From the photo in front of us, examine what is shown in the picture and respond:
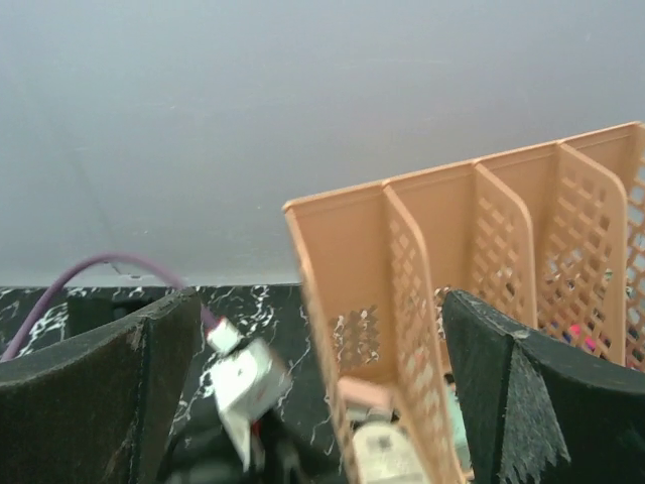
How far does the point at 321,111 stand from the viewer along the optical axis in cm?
55.0

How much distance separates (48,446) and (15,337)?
744 mm

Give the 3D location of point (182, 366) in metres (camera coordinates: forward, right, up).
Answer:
(0.136, -0.043, -0.039)

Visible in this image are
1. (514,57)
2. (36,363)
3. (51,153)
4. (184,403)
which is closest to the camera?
(36,363)

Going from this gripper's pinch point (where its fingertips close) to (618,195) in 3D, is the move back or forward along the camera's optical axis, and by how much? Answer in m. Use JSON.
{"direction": "forward", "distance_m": 0.155}

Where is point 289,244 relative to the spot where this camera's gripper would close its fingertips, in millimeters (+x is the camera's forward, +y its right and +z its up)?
(525, -48, 15)

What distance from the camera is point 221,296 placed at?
0.693m

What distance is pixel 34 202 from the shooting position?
0.702 metres

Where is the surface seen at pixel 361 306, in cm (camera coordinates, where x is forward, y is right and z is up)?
(42.5, 3.8, -6.2)

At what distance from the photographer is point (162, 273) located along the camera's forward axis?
729 millimetres

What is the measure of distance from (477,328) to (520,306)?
0.254 metres

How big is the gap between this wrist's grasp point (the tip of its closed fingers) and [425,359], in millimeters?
245

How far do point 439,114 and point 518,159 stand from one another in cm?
18.8

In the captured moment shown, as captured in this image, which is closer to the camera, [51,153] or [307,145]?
[307,145]

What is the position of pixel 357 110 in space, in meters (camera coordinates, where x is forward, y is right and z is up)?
(0.542, 0.044, 0.163)

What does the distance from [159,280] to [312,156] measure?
1.153 ft

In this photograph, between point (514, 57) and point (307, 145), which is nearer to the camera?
point (514, 57)

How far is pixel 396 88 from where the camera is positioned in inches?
20.46

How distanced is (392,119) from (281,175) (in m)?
0.171

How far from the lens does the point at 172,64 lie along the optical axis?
0.544m

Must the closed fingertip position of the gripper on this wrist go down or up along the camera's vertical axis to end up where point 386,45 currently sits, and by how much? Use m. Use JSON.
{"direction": "up", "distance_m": 0.242}

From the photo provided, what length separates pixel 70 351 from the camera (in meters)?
0.091

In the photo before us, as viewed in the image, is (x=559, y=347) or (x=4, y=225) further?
(x=4, y=225)

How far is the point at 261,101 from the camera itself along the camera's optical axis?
55.4 centimetres

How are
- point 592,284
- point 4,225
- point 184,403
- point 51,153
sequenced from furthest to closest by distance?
point 4,225 > point 51,153 > point 184,403 > point 592,284

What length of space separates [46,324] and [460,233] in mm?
652

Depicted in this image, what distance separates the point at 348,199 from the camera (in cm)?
34.6
